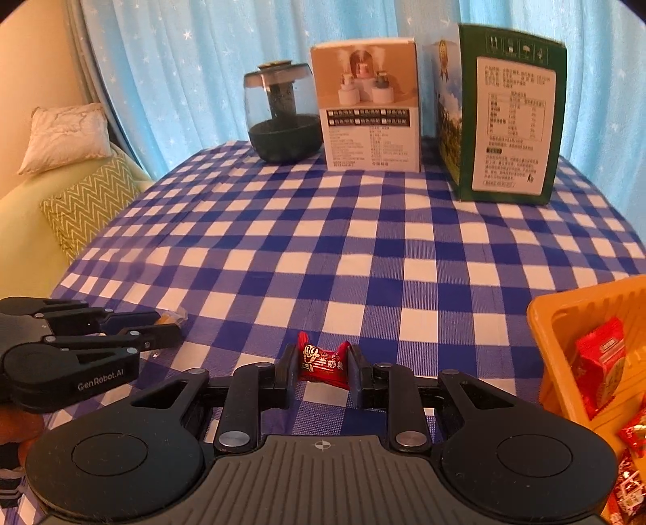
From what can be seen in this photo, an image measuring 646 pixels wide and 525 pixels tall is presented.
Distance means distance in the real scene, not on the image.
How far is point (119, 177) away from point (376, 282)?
3.826 ft

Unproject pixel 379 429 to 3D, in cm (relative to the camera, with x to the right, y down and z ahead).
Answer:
(3.4, 8.8, 16.2)

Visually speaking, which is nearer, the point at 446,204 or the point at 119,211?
the point at 446,204

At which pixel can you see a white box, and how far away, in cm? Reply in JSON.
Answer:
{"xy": [369, 107], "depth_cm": 33.9}

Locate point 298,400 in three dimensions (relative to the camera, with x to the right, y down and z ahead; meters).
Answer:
(-0.015, 0.077, 0.183)

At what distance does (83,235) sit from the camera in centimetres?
84.7

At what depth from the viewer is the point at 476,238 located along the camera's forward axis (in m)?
0.263

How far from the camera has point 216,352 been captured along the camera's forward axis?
0.717ft

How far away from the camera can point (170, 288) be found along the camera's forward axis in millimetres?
279

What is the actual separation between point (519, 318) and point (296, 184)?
0.316 metres

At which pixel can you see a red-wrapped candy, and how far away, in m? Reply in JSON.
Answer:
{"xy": [321, 362], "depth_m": 0.132}

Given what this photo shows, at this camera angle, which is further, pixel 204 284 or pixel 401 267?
pixel 204 284

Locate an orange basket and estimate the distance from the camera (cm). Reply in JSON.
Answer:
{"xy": [544, 318], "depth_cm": 12.2}

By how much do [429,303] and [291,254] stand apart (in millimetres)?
135

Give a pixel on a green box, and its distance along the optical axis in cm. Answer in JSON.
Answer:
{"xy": [505, 113], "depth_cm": 23.1}

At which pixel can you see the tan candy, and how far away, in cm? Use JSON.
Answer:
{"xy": [171, 317], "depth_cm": 22.7}

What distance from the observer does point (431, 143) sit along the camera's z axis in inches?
17.54

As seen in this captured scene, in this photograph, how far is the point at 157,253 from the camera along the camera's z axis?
32.6cm

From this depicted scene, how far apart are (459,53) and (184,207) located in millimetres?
400

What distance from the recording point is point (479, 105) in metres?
0.235

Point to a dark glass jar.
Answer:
(281, 117)

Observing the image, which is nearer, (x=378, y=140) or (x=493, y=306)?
(x=493, y=306)

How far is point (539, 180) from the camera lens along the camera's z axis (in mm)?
269
